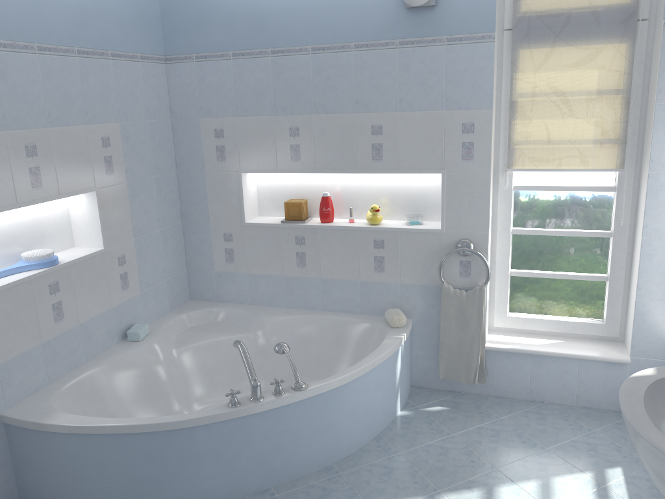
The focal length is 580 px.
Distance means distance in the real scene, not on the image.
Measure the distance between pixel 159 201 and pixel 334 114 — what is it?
1224 millimetres

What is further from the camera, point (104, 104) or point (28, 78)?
point (104, 104)

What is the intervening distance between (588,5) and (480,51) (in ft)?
1.89

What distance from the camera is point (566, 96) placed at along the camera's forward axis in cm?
306

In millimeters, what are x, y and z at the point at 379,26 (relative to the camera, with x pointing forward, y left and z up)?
(3119, -255, 1208)

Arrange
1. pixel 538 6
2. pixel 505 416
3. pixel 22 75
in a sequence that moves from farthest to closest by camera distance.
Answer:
pixel 505 416
pixel 538 6
pixel 22 75

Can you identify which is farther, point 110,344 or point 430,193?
point 430,193

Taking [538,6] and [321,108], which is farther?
[321,108]

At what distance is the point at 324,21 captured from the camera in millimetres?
3207

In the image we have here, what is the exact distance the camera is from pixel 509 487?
8.64ft

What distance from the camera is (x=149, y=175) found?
11.4 feet

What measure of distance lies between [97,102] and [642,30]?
282 cm

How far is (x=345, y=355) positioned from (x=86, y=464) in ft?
5.10

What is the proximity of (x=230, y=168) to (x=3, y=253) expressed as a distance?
1.38 metres

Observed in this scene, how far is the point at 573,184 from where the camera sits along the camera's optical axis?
10.5 ft

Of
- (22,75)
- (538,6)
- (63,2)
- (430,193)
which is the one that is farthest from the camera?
(430,193)

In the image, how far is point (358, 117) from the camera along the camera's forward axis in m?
3.28

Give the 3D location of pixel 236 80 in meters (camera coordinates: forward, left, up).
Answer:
(3.46, 0.58, 1.02)

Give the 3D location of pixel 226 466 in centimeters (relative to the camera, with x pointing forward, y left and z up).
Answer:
(258, 48, -97)

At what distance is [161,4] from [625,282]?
10.4 ft

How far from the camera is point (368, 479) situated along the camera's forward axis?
2.73m

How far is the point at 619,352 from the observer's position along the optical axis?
10.4 ft

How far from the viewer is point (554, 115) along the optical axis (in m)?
3.10
